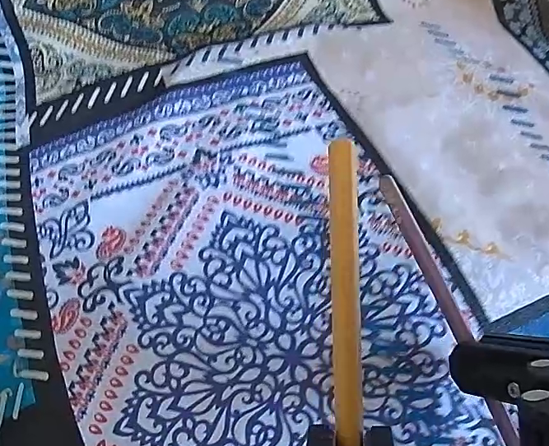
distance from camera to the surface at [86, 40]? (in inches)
approx. 12.2 inches
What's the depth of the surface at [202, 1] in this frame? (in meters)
approx. 0.323 meters
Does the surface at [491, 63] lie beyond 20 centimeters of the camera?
yes
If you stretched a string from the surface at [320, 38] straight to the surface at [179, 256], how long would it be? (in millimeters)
approx. 168 millimeters
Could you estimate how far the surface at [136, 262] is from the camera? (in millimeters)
approx. 215 millimeters
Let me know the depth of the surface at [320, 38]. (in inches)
approx. 11.9 inches
